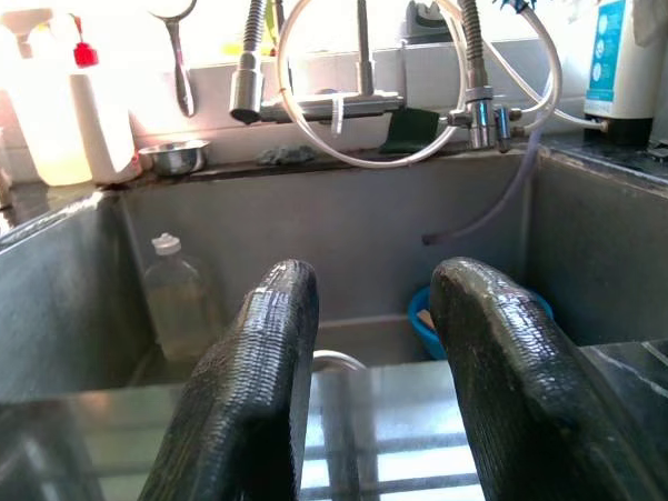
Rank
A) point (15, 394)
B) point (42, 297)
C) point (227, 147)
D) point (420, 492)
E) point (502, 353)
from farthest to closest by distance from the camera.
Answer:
point (227, 147)
point (42, 297)
point (15, 394)
point (420, 492)
point (502, 353)

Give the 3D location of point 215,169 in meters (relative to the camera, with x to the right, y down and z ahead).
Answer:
(-0.155, -0.106, 0.573)

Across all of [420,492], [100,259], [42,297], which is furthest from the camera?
[100,259]

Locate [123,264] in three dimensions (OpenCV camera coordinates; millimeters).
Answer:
(-259, 17, 548)

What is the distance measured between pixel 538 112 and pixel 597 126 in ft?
0.506

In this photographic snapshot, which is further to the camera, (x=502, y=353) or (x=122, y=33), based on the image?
(x=122, y=33)

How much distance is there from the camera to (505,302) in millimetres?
71

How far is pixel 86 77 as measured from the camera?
0.507 meters

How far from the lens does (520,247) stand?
585 millimetres

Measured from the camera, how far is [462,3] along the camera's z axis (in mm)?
379

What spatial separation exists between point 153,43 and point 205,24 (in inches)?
2.76

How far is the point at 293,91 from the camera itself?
1.816 ft

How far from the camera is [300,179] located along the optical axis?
1.839 feet

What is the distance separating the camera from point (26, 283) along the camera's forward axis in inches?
15.09

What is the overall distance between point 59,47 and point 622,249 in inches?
25.52

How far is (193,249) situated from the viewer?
58.6 centimetres

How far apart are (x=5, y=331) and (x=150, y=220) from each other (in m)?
0.240

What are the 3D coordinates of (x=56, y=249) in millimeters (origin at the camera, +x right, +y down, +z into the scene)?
(-268, -1, 428)

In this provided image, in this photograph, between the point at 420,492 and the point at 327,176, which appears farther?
the point at 327,176

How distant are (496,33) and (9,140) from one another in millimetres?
661

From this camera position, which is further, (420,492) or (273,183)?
(273,183)

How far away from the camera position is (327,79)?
56.0 centimetres

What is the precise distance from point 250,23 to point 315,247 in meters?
0.305
